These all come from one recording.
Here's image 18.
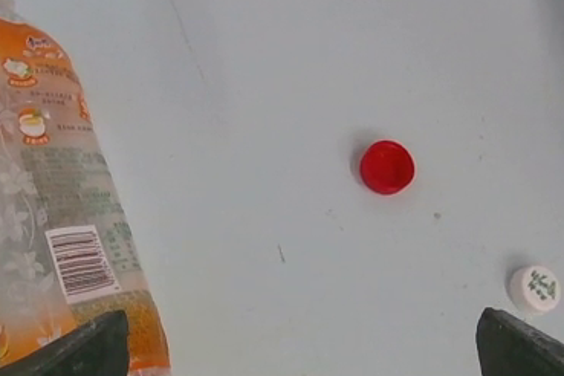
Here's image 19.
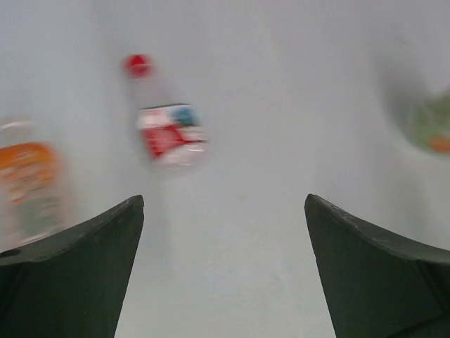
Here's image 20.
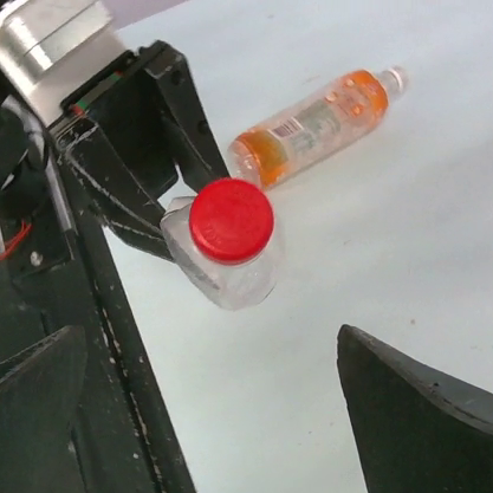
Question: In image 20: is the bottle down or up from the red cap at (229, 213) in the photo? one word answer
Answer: up

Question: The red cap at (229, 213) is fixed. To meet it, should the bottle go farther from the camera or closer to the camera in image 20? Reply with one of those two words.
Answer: closer

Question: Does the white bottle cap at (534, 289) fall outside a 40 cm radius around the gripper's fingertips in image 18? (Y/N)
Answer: N

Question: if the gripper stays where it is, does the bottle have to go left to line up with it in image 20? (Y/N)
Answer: Y

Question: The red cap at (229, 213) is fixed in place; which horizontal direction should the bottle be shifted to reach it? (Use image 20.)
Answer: left

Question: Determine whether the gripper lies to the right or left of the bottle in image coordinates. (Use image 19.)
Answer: right

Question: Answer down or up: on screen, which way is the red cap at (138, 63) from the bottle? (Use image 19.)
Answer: up

